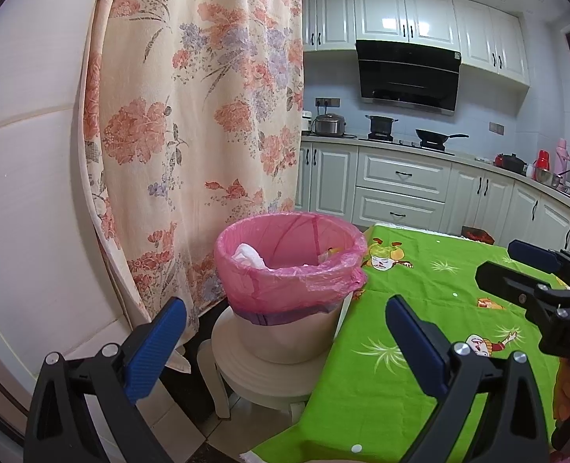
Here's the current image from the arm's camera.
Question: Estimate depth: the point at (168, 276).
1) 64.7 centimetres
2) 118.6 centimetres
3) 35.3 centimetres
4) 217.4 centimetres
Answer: 3) 35.3 centimetres

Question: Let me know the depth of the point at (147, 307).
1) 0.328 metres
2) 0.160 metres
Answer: 1) 0.328 metres

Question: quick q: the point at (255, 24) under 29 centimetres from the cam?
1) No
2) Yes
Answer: 1) No

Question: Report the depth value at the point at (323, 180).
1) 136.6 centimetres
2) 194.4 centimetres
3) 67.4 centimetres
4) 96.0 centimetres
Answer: 2) 194.4 centimetres

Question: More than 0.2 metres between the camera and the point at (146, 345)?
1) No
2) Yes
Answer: 1) No

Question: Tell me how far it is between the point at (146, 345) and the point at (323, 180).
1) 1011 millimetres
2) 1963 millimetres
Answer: 2) 1963 millimetres

